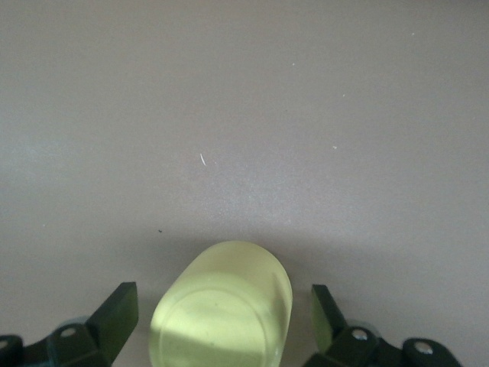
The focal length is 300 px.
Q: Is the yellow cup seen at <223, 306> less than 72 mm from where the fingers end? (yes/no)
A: Yes
